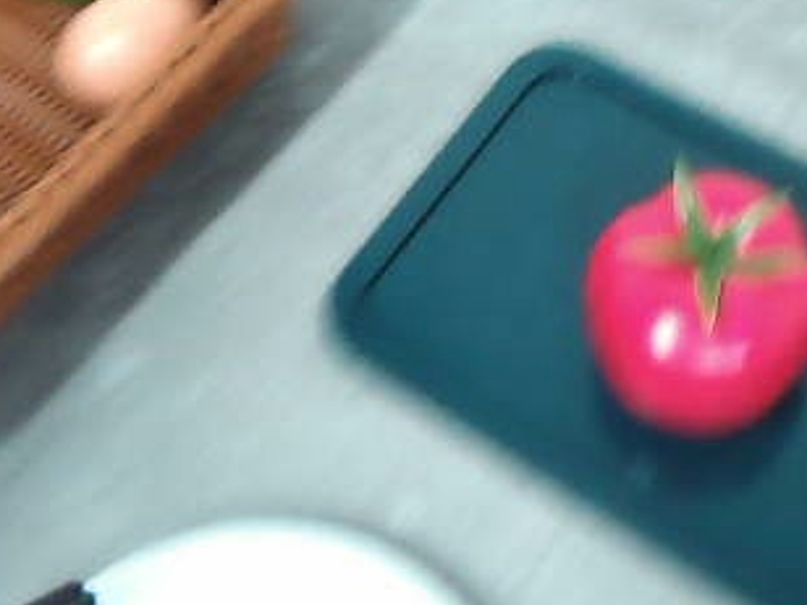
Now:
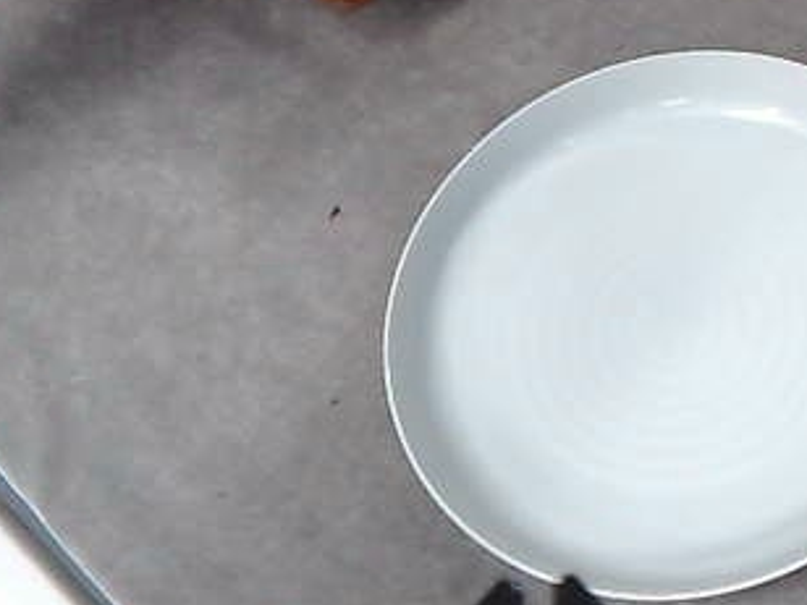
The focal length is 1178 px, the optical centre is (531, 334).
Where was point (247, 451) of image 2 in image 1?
out of view
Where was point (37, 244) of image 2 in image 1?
out of view
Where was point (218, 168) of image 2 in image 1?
out of view
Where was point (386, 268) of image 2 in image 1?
out of view
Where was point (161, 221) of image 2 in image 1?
out of view
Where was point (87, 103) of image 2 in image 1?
out of view
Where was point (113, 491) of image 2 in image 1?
out of view
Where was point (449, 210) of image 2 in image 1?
out of view
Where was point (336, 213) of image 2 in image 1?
out of view
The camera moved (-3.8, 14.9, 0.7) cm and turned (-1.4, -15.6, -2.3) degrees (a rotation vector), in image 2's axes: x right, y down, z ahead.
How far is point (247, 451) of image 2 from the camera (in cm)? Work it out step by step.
In image 1: out of view, so can't triangulate
Depth ≈ 40.8 cm
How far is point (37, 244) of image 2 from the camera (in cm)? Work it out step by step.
In image 1: out of view, so can't triangulate
Depth ≈ 47.6 cm
